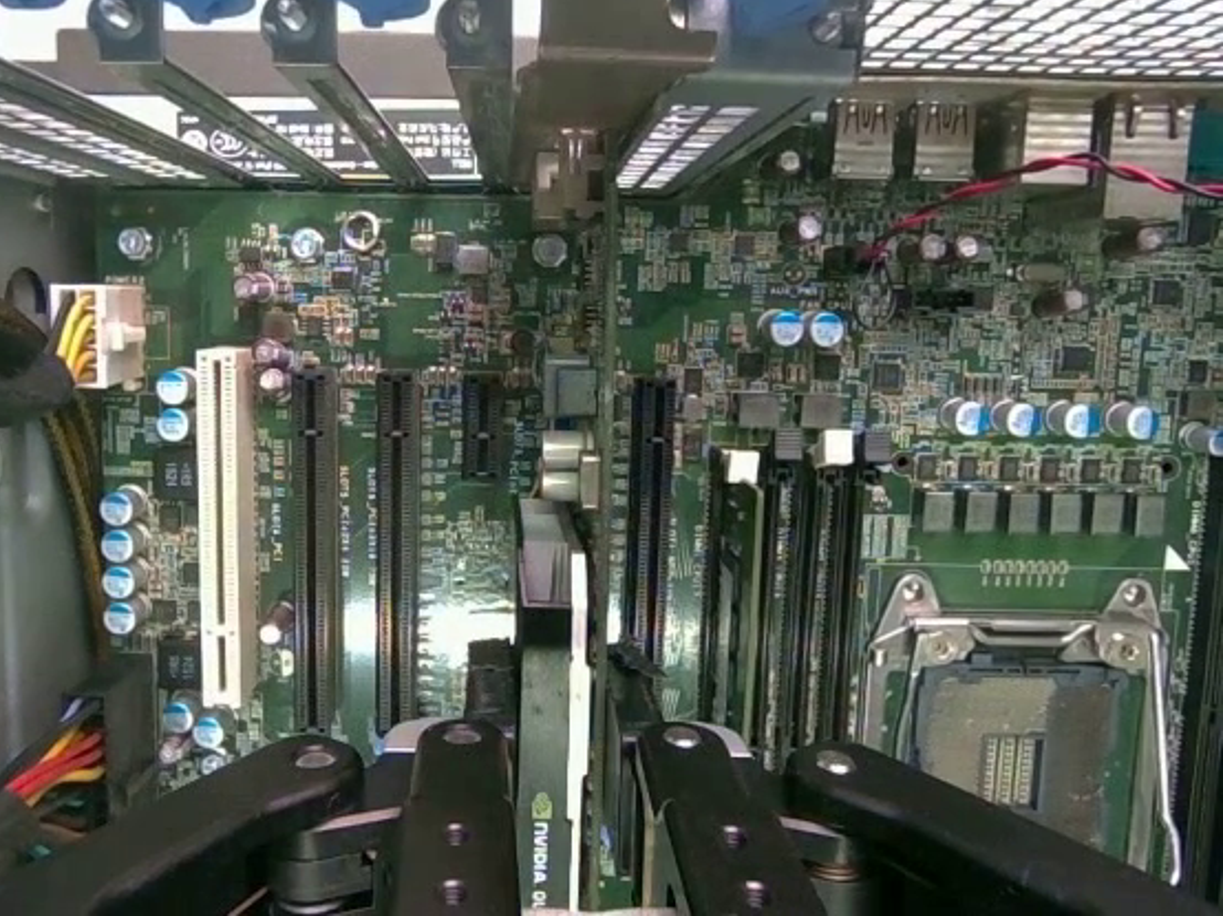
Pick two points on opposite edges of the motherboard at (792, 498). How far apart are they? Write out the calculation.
True span ≈ 27.5 cm
Edge pixels: (105, 441), (1205, 533)
Span in the image = √((1205 - 105)² + (533 - 441)²) = 1104 px
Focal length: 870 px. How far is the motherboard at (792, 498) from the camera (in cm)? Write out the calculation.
Depth = focal length · true span / span in the image = 870 · 27.5 / 1104 = 21.7 cm
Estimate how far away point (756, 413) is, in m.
0.21
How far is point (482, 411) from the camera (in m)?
0.21
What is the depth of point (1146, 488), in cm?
21.3
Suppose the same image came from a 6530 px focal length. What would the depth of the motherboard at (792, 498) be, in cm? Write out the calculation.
Depth = focal length · true span / span in the image = 6530 · 27.5 / 1104 = 162.7 cm
